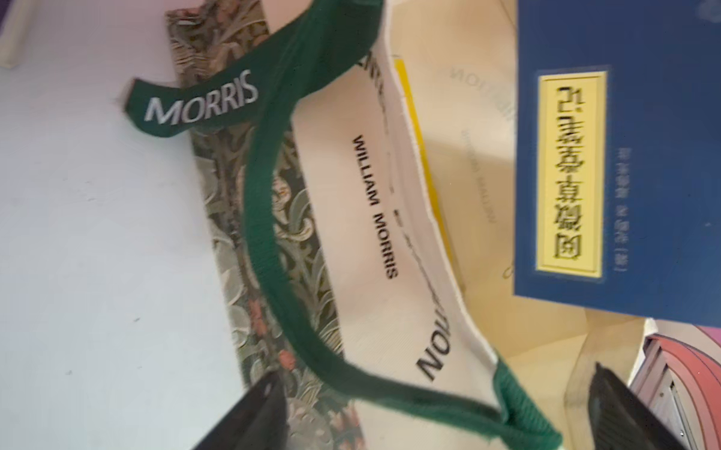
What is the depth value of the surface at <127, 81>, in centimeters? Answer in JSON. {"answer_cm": 29.2}
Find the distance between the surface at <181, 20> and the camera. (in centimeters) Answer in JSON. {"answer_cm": 30.6}
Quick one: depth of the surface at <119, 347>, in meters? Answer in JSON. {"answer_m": 0.275}
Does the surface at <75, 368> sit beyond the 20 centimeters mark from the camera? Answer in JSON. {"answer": true}
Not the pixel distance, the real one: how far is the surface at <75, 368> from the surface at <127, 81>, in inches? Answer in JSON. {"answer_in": 6.5}
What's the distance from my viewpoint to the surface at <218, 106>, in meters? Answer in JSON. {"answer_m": 0.276}
